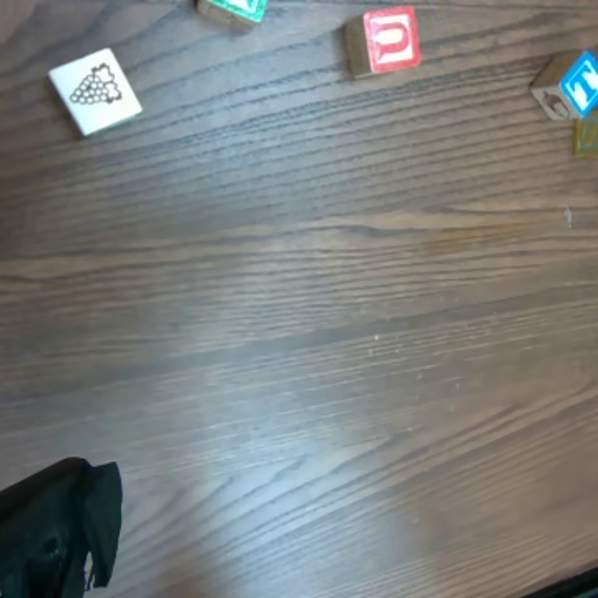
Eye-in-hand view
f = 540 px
what vertical direction in the picture gets the gripper closer to the blue-topped cube near [570, 85], down or up?
[A] down
[B] up
Answer: B
Is your hand currently to the right of the blue-topped cube near [570, 85]?
[A] Yes
[B] No
Answer: B
